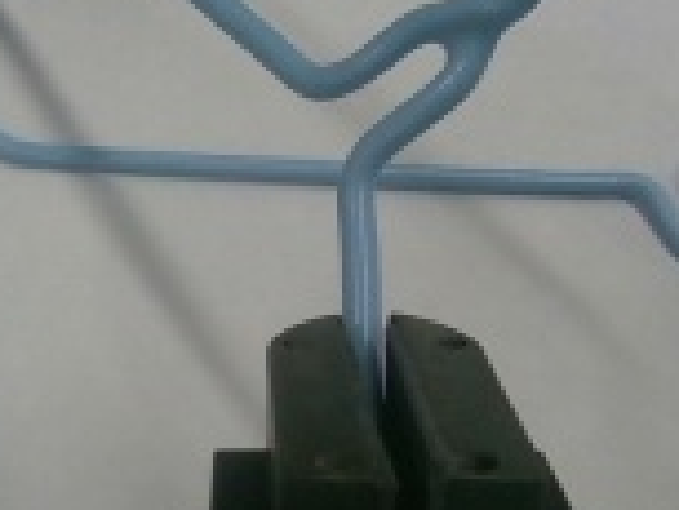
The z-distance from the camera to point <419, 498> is 3in.
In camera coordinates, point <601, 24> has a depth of 9in.
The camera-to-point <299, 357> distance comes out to 4in.
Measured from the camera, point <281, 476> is 3in away.
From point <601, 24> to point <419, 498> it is 7in.
